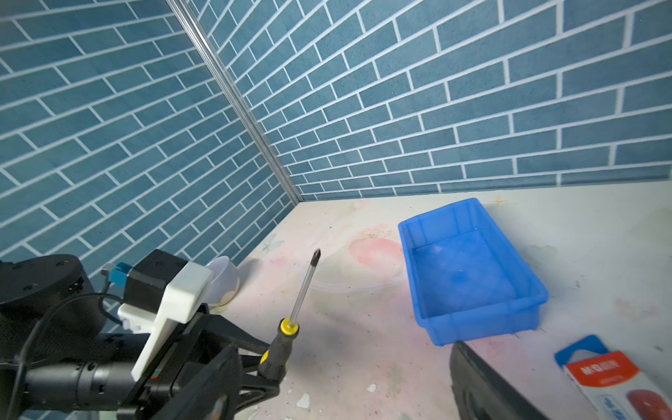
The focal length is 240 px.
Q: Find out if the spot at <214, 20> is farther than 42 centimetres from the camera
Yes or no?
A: Yes
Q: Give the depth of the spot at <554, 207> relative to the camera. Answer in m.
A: 0.384 metres
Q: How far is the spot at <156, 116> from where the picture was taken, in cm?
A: 65.0 centimetres
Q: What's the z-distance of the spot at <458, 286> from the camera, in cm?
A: 35.0 centimetres
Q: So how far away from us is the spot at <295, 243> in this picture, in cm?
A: 67.8 centimetres
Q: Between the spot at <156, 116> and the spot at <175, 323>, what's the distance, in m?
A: 0.691 metres
